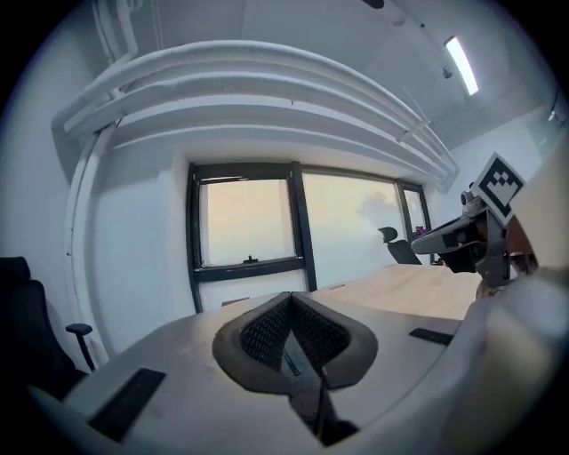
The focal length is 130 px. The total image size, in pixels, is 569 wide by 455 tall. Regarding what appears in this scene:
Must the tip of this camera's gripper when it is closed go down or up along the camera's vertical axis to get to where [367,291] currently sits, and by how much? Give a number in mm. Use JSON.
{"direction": "down", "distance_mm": 290}

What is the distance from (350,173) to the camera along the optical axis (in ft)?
4.472

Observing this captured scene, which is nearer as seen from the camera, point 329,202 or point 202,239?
point 202,239

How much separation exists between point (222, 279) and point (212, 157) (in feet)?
3.065

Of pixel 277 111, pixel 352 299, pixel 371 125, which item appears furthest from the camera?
pixel 371 125

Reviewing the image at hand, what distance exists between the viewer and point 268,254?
106.5cm

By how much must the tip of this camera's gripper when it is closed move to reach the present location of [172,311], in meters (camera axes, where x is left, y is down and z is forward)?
(0.654, 0.422, 0.435)

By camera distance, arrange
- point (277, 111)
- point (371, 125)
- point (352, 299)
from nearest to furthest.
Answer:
point (352, 299), point (277, 111), point (371, 125)

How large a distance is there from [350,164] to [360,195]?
36.5 centimetres

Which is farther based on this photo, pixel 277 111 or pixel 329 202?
pixel 329 202

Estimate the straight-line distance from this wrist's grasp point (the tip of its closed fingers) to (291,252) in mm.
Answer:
1019

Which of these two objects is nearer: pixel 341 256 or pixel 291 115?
pixel 291 115

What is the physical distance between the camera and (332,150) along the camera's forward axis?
999 millimetres

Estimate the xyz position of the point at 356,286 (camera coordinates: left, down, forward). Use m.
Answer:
(-0.418, 0.359, 0.722)

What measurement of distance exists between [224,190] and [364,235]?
4.656 ft

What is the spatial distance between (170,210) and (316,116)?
1223mm

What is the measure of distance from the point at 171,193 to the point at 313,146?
3.393ft

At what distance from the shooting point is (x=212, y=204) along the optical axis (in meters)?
0.992

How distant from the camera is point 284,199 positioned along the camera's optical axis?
115.6 centimetres

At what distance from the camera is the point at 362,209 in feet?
4.489

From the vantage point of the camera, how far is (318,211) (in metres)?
1.199

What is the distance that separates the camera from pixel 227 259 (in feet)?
3.200

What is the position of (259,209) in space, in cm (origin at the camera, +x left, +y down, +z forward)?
(22.8, -14.9, 108.8)

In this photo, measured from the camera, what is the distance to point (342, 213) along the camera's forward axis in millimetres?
1276

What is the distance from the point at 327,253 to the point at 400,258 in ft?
2.363

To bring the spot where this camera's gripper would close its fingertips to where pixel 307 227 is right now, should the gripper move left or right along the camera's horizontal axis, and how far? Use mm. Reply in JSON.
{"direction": "right", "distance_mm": 157}

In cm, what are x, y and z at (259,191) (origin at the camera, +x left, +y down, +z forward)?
(23.3, -30.3, 110.0)
